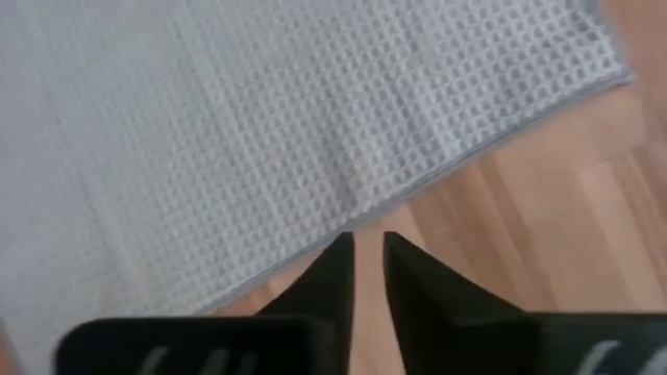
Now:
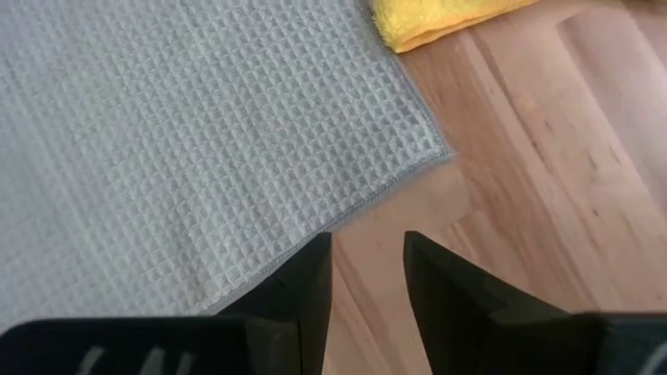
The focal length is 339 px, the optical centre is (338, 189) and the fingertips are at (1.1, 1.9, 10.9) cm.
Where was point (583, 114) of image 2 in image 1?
out of view
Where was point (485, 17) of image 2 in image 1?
out of view
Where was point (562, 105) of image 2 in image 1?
out of view
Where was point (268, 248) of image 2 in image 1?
[421, 162]
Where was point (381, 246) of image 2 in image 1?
[543, 171]
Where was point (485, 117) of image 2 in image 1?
out of view
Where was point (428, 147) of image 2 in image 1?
[607, 65]
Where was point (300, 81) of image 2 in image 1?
out of view
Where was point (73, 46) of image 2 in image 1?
out of view
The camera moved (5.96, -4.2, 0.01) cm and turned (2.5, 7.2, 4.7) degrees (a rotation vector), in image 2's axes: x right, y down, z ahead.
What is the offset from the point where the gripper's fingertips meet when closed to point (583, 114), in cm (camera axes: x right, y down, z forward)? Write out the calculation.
In image 1: out of view, so can't triangulate
Depth ≈ 19.4 cm
Right of the camera = (x − centre x) × depth / focal length = (583 − 338) × 19.4 / 339 = 14.0 cm
Down from the camera = (y − centre y) × depth / focal length = (114 − 189) × 19.4 / 339 = -4.3 cm
Offset = (right, down, depth) − fingertips = (14.0, -4.3, 19.4) − (1.1, 1.9, 10.9) = (12.9, -6.2, 8.5) cm
Is that point where the fingertips would close? no
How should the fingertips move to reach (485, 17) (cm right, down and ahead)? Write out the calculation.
In image 1: out of view, so can't triangulate
Depth ≈ 19.0 cm
Right of the camera ≈ 8.3 cm
Down from the camera ≈ -9.8 cm
Offset = (right, down, depth) − fingertips = (8.3, -9.8, 19.0) − (1.1, 1.9, 10.9) = (7.2, -11.7, 8.1) cm
Is that point where the fingertips would close? no
